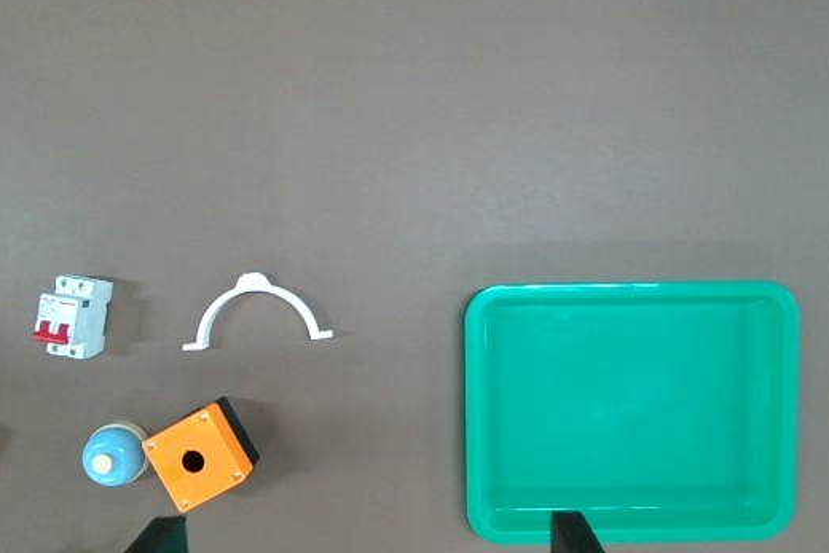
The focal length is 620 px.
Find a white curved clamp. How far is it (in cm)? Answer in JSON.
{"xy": [252, 282], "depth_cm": 62.2}
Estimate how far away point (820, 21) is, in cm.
61.7
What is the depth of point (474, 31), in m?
0.619
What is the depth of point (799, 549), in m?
0.652
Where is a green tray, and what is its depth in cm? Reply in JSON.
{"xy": [632, 405], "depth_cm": 64.1}
